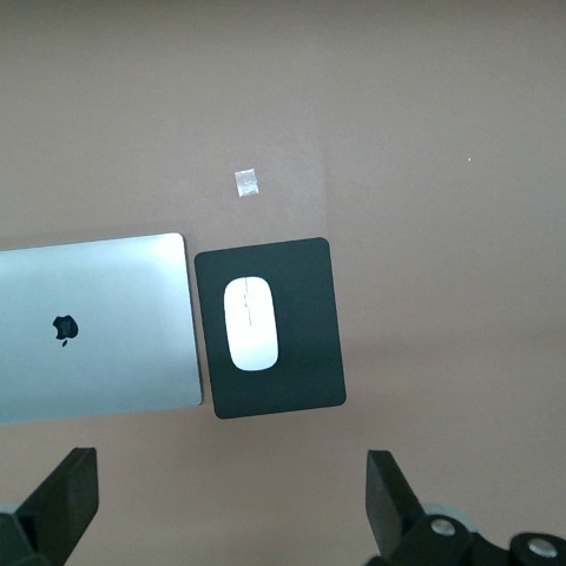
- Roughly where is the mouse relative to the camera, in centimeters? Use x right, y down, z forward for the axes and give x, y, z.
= (-1.5, 1.8, 54.7)
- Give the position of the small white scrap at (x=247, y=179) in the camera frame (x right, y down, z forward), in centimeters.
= (-1.8, -12.8, 54.0)
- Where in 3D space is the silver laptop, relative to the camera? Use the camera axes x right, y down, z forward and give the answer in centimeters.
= (-23.3, 5.1, 54.6)
